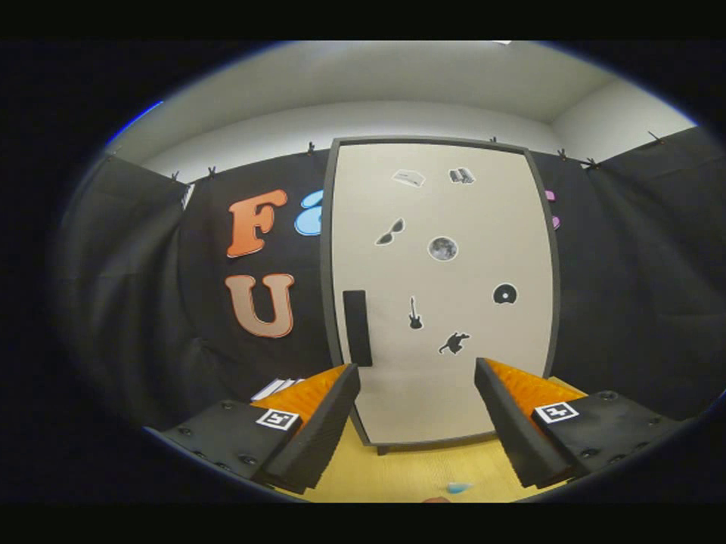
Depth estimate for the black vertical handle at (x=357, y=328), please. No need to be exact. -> 357 mm
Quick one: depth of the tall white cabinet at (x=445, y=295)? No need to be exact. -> 350 mm
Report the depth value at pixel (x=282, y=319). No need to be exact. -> 853 mm
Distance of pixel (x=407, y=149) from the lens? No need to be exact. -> 368 mm
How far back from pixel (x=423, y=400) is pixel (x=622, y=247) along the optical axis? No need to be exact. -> 287 mm
